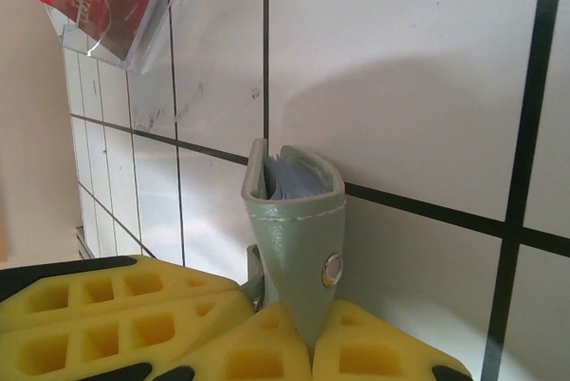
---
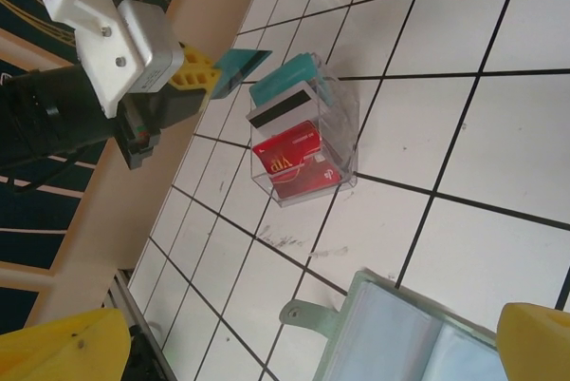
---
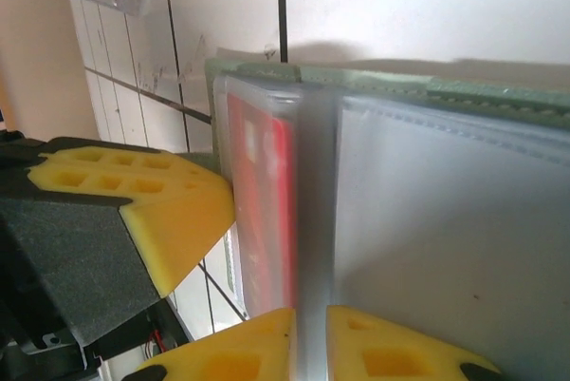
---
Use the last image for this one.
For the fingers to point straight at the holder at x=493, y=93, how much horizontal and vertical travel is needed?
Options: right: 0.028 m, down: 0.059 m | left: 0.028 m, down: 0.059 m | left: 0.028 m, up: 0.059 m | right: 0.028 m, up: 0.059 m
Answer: right: 0.028 m, up: 0.059 m
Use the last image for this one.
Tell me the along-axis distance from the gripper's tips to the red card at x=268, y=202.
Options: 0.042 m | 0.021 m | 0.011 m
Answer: 0.021 m
